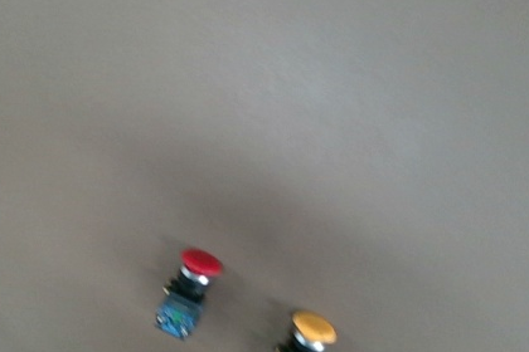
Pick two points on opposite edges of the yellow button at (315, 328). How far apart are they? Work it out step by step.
Real size: about 4.2 cm
Edge pixels: (292, 317), (336, 339)
Size in pixels = sqrt((336 - 292)^2 + (339 - 317)^2) = 49 px
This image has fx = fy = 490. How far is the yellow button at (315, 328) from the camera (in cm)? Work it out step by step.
Depth = focal length * real size / size in pixels = 490 * 4.2 / 49 = 42.0 cm
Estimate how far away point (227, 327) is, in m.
0.470
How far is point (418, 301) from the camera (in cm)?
43.6
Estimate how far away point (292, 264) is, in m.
0.450
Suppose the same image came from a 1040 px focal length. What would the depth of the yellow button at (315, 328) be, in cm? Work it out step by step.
Depth = focal length * real size / size in pixels = 1040 * 4.2 / 49 = 89.1 cm
